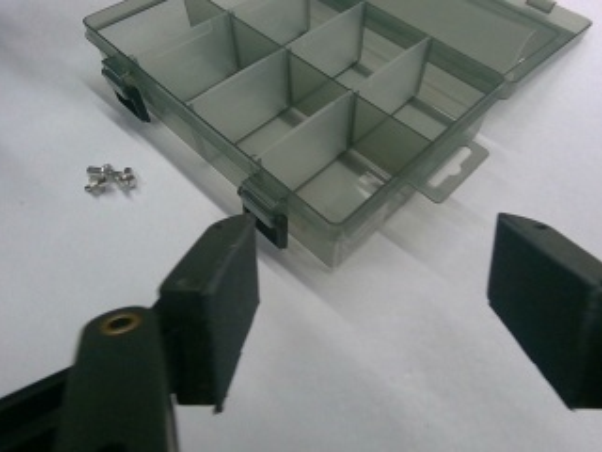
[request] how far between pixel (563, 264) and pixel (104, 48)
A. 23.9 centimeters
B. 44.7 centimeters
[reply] A
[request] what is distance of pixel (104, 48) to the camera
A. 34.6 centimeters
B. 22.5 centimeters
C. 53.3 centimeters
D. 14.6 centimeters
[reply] B
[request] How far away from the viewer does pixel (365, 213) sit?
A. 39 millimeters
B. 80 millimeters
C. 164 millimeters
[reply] C
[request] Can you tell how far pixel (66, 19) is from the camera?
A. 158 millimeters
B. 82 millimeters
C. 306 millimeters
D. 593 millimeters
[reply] C
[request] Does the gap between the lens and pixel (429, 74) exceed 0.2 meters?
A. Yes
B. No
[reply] A
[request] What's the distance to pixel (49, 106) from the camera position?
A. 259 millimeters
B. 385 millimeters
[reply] A
